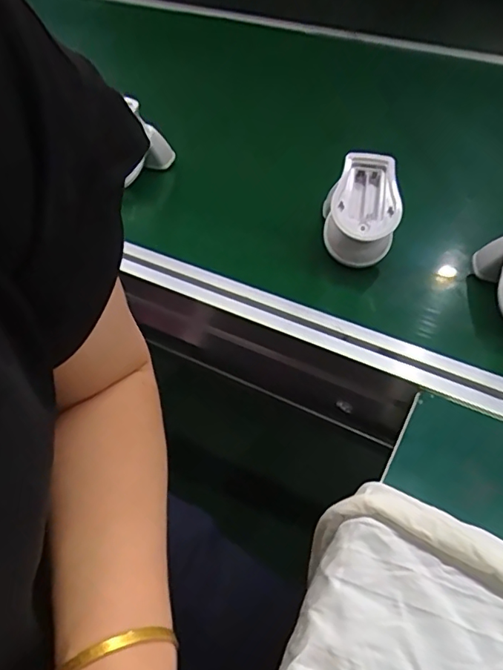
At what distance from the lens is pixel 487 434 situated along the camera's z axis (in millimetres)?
368

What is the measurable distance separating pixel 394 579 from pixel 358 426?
0.143 metres

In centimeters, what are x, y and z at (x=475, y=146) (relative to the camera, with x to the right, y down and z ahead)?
(24.7, -20.8, 57.9)

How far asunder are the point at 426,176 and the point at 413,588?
59.3cm

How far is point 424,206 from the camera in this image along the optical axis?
0.773 meters

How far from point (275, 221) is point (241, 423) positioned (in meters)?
0.596

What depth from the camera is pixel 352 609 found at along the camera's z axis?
0.278m

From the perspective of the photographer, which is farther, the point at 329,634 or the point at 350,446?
the point at 350,446

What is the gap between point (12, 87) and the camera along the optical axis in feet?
0.658

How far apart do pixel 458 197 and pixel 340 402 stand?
39.1 centimetres

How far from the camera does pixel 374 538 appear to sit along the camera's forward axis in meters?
0.305

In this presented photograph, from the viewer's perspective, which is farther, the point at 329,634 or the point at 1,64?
the point at 329,634

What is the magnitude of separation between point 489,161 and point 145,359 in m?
0.422

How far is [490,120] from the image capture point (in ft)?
1.736

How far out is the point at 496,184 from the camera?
553mm

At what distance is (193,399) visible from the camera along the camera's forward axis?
0.514 m

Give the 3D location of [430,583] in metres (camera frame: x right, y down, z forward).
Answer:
(0.099, 0.137, 0.290)

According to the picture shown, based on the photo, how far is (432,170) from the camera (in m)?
0.715

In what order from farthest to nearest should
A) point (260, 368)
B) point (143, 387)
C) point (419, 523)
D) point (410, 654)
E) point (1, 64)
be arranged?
1. point (260, 368)
2. point (143, 387)
3. point (419, 523)
4. point (410, 654)
5. point (1, 64)

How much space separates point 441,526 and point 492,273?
26.0 centimetres

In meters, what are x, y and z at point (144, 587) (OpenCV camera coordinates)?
(-0.054, 0.127, 0.265)

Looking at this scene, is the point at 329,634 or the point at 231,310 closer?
the point at 329,634

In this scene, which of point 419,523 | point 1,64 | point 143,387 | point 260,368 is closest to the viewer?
point 1,64
